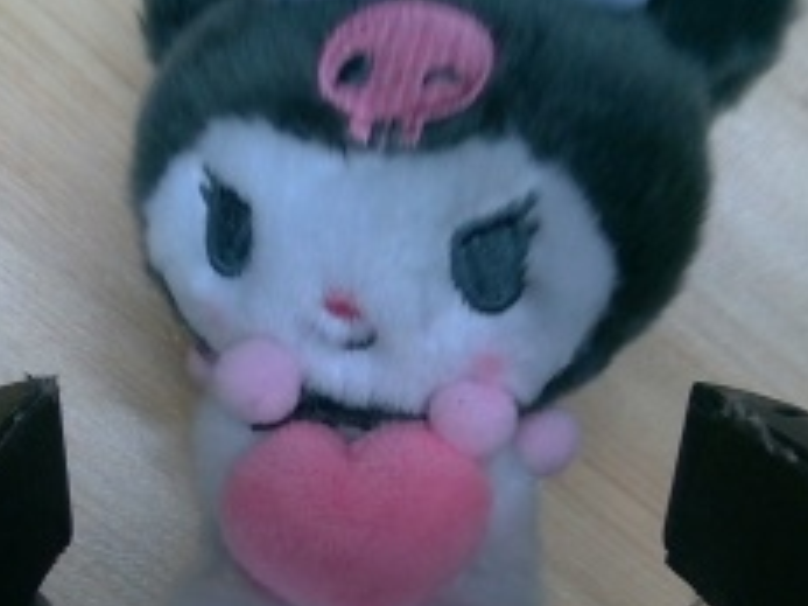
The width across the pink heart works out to 2.8 cm.
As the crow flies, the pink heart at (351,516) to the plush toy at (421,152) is 4.1 cm.
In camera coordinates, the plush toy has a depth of 8.1 cm.
